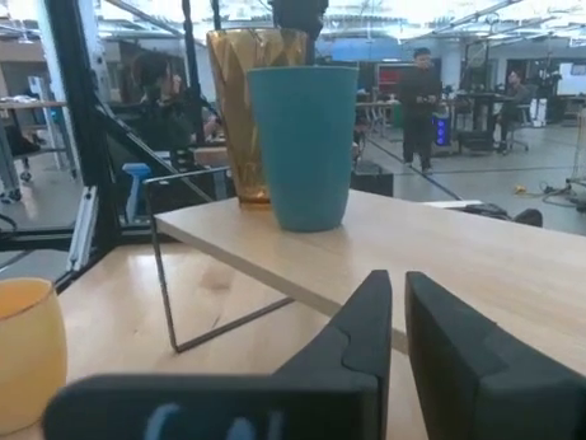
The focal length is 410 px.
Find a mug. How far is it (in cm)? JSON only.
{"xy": [4, 330], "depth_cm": 27.8}
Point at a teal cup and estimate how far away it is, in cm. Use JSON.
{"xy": [304, 96], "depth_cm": 29.0}
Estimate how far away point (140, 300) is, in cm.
49.0
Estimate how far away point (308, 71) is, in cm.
28.3
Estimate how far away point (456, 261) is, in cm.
27.4
